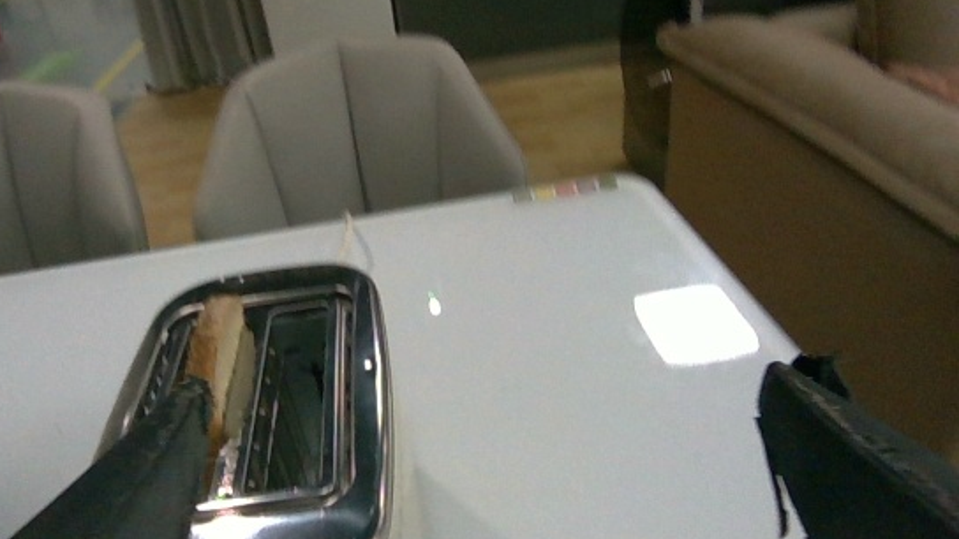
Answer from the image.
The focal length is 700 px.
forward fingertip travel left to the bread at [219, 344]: 21.3 centimeters
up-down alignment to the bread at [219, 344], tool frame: Down by 16.8 centimeters
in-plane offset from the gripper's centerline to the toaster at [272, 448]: Left by 7.6 centimeters, down by 22.2 centimeters
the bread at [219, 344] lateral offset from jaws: Left by 10.2 centimeters
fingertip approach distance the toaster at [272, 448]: 19.1 centimeters
